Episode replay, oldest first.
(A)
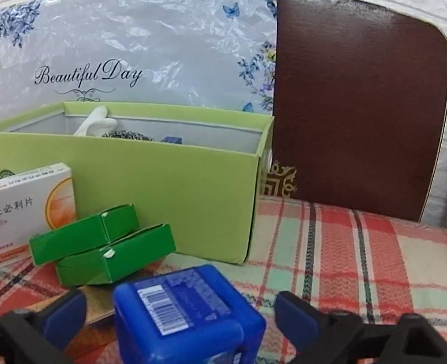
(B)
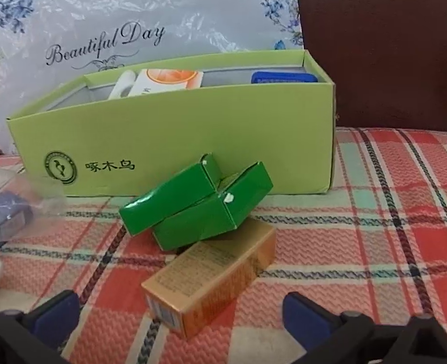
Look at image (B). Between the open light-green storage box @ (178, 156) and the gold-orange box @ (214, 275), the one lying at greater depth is the open light-green storage box.
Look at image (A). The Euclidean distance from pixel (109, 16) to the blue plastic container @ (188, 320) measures 15 inches.
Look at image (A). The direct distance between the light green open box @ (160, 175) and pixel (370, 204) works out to 11 inches.
